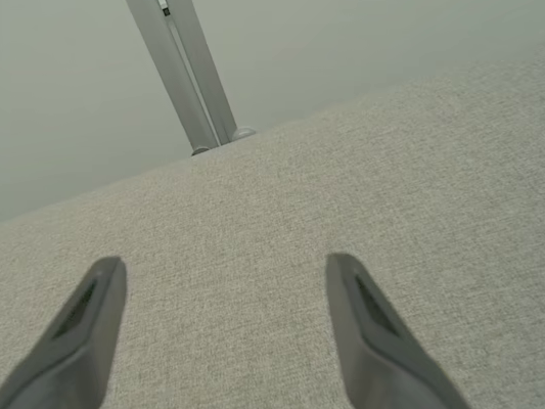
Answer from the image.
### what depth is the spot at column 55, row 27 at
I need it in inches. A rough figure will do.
approx. 25 in

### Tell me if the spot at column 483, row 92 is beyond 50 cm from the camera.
no

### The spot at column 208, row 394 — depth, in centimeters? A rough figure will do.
approx. 22 cm

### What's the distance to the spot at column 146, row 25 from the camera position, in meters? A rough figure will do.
approx. 0.64 m

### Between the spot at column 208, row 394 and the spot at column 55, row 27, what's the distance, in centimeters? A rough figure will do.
approx. 57 cm

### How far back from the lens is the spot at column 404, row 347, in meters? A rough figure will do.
approx. 0.08 m

